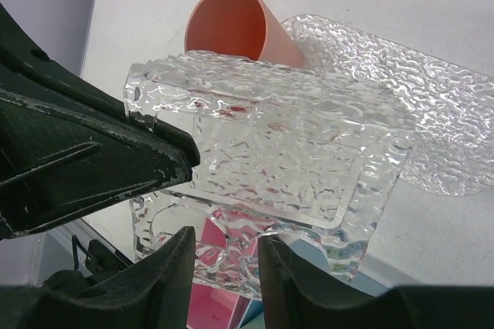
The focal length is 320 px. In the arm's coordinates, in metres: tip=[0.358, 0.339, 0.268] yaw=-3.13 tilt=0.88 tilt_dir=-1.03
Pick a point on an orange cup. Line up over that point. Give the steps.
Orange cup: at (241, 27)
Spot straight below the gripper: (225, 233)
Offset right in the picture ≈ -0.099 m, ignoring height (the point only appears right of the landing spot because of the viewpoint)
Offset up in the picture ≈ 0.166 m
Picture right, in the arm's axes = (cos(yaw), sin(yaw)) = (cos(-3.13), sin(-3.13)) = (-1.000, -0.012)
Picture up, in the arm's axes = (-sin(yaw), cos(yaw)) = (0.012, -1.000)
Move = offset right × picture right + offset up × picture up = -0.099 × (-1.000, -0.012) + 0.166 × (0.012, -1.000) = (0.101, -0.165) m
Goal = tip + move = (0.358, 0.339) + (0.101, -0.165) = (0.459, 0.174) m
Distance to move = √(0.101² + (-0.165)²) = 0.193 m
Lined up to begin with (within 0.02 m)? 0.193 ≥ 0.02, so no
